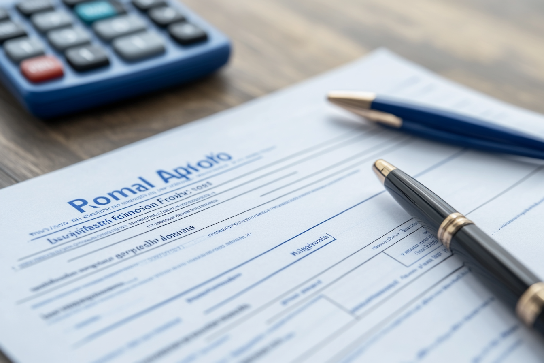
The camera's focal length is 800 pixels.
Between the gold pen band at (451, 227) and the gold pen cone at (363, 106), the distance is 7 cm.
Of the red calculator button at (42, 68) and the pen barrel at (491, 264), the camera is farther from the red calculator button.
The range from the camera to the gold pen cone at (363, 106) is 30 cm.
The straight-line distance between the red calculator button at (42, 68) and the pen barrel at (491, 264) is 16 cm.
